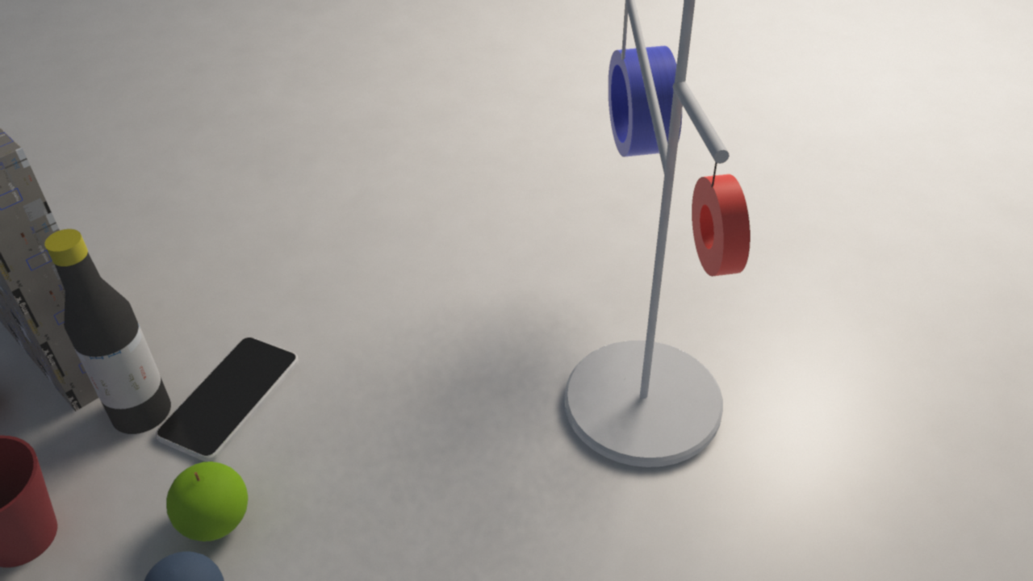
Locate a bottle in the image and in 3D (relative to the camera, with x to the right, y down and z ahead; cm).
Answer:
(108, 340), at (-37.2, 4.5, 86.4)

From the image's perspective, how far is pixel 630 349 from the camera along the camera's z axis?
1.005 metres

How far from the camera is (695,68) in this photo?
1.442 metres

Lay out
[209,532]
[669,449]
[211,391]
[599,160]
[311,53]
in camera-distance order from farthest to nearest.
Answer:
[311,53] > [599,160] > [211,391] > [669,449] > [209,532]

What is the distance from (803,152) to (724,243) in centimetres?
69.7

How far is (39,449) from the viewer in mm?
940

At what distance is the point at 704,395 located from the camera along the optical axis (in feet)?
3.140

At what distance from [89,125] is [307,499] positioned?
761mm

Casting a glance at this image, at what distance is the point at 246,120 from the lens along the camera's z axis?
4.463ft

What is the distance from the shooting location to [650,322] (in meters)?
0.880

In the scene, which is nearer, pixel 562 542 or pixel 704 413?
pixel 562 542

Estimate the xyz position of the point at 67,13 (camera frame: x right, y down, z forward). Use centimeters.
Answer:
(-76.3, -47.1, 160.8)

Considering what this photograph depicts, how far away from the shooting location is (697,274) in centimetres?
110.8

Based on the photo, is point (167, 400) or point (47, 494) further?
point (167, 400)

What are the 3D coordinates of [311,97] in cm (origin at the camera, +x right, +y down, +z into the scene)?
(-30.4, -28.6, 140.3)

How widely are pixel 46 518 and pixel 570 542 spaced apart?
46.7 centimetres

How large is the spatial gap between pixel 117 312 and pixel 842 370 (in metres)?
0.723

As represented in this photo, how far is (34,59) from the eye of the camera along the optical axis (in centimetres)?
149.8
